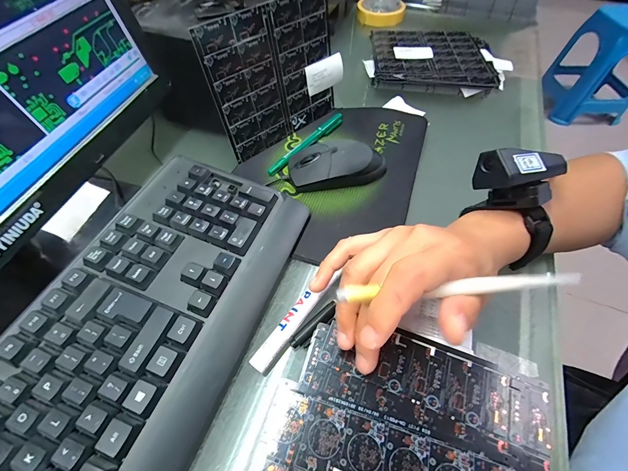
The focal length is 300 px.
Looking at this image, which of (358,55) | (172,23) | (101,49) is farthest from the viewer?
(358,55)

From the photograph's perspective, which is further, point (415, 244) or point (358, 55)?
point (358, 55)

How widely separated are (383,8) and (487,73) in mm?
305

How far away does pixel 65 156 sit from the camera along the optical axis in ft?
0.818

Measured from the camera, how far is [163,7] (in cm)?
32.7

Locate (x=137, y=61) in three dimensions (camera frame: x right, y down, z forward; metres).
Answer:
(-0.177, -0.174, 0.297)

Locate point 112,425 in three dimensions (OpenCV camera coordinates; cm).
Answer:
(-13.0, 12.2, 19.1)

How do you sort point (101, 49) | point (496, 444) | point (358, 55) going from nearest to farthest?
point (496, 444), point (101, 49), point (358, 55)

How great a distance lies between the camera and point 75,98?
0.824 ft

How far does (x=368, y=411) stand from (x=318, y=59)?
0.372m

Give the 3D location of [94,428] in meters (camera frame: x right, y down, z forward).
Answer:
(-0.139, 0.122, 0.188)

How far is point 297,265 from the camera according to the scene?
0.956 feet

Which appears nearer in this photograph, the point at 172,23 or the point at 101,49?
the point at 101,49

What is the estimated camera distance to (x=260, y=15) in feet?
0.955

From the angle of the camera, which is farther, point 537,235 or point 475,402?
point 537,235

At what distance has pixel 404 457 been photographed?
6.70 inches

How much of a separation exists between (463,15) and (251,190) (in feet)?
2.015

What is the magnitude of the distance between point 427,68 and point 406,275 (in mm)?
407

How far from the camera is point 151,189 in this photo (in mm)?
297

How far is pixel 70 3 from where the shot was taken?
9.31 inches

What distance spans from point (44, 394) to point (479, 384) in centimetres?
28.2

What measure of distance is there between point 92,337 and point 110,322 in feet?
0.046

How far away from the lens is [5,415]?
0.187 metres
